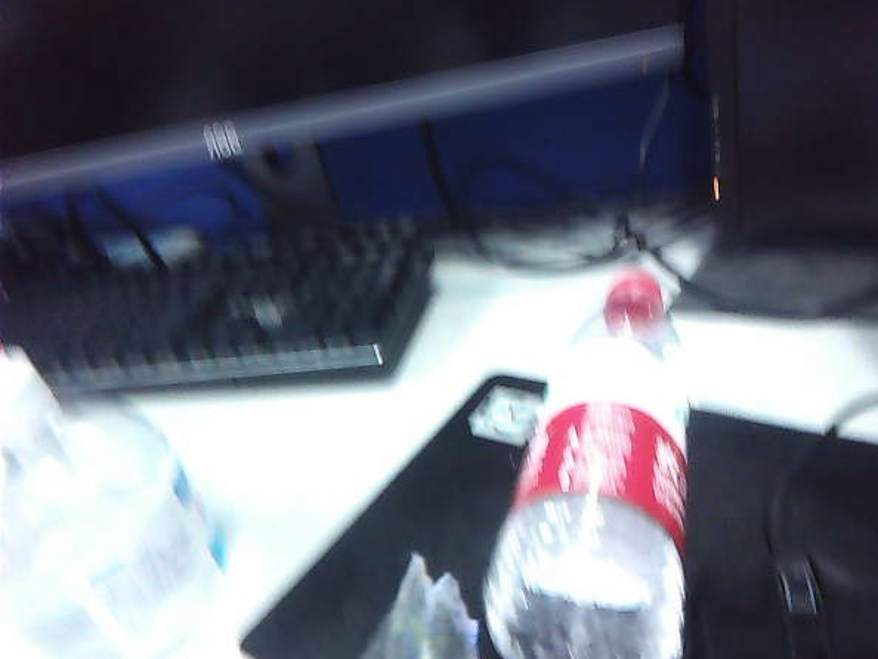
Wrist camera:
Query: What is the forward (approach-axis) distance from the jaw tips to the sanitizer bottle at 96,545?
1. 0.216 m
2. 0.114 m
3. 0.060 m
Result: 2
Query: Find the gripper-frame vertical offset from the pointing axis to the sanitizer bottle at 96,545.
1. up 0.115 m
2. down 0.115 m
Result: 2
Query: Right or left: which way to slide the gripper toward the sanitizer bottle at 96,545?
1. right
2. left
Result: 2
